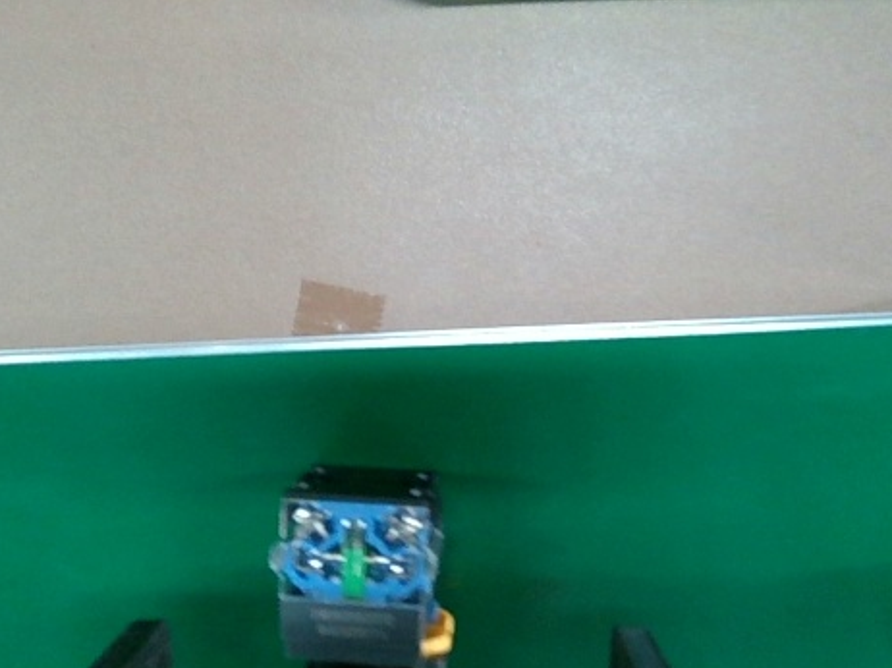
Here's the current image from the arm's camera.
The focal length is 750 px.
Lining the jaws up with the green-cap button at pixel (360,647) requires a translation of 0.009m left and 0.003m down.
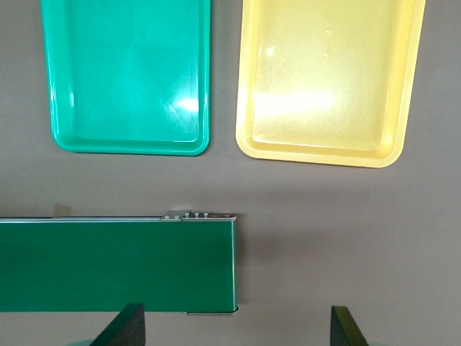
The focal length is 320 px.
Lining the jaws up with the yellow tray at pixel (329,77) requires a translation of 0.123m right and 0.212m up.
